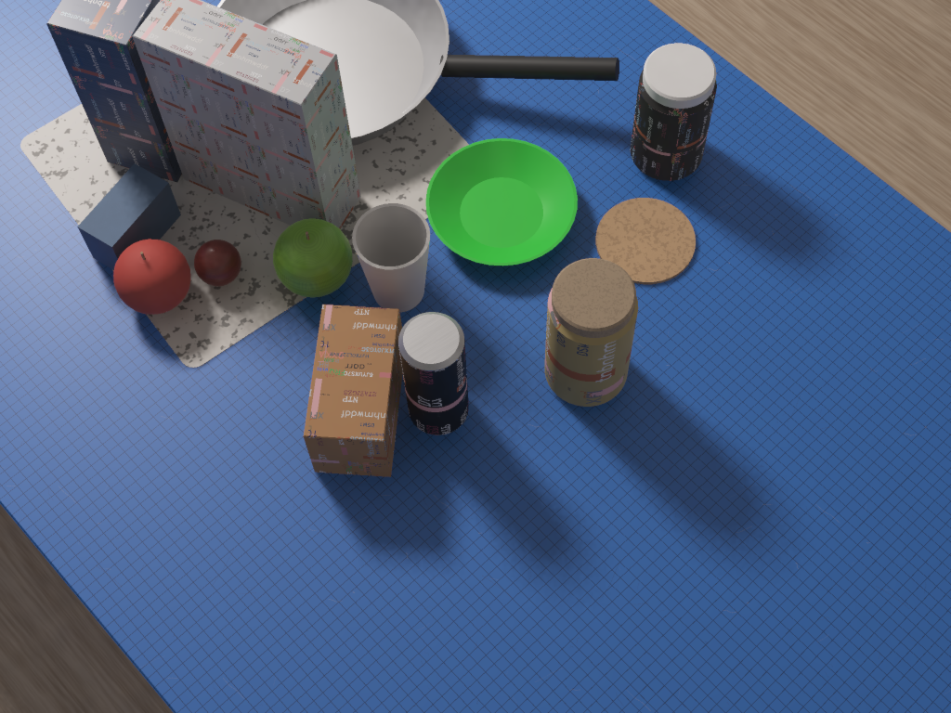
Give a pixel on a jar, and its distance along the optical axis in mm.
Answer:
[673,111], 1244 mm

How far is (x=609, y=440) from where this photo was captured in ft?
4.004

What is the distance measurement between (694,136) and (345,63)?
36.7 cm

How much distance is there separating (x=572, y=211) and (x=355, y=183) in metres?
0.204

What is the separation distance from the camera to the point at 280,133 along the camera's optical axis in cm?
118.5

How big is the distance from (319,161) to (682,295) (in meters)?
0.350

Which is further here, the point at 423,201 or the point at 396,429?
the point at 423,201

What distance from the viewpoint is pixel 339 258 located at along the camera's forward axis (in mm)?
1248

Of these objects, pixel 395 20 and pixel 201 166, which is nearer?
pixel 201 166

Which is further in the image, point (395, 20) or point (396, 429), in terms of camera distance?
point (395, 20)

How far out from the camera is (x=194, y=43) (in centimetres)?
116.0

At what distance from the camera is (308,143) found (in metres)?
1.176

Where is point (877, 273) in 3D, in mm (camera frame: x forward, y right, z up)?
(1291, 369, 76)

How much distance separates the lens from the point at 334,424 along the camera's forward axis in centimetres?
114.8

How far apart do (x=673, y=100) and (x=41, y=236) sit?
60.3cm

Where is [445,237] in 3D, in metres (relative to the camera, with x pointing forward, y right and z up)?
(1.292, -0.028, 0.110)

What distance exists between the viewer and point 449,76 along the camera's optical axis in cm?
136.4

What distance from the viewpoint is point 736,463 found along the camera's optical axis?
1208 millimetres
